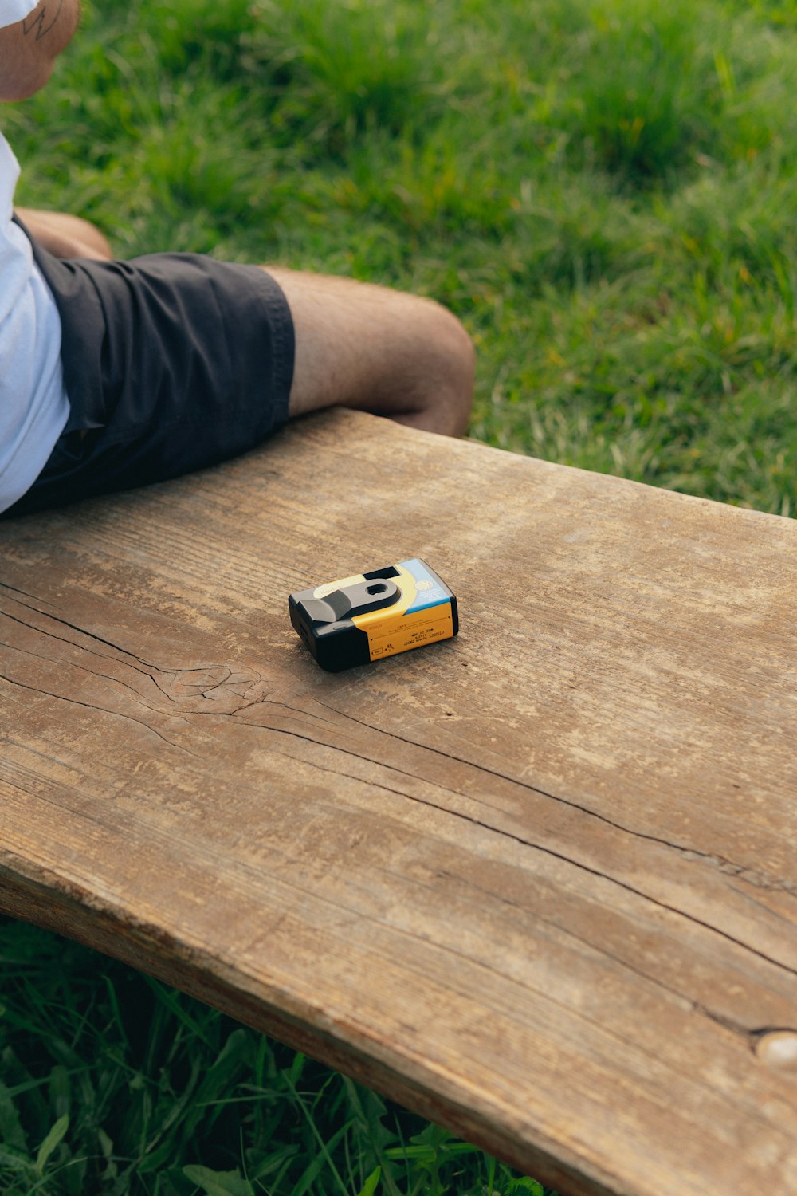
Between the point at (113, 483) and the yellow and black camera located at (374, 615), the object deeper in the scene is the point at (113, 483).
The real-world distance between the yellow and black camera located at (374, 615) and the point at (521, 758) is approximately 6 in.
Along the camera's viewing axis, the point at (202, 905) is 37 in out.
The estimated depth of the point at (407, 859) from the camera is 37 in.
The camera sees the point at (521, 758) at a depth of 39 in.
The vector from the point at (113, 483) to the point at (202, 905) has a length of 18 in.
